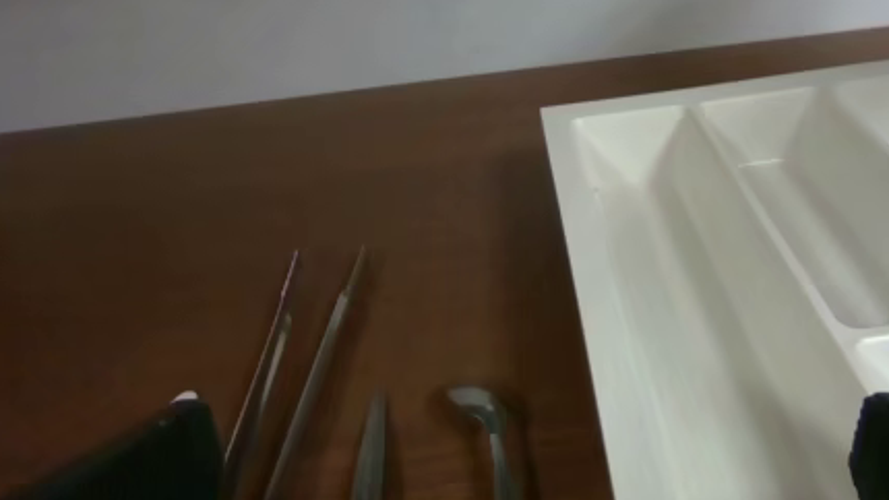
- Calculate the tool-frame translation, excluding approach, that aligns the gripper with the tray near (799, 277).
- 10.7 centimetres right and 8.1 centimetres down
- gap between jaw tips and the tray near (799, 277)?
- 21.3 centimetres
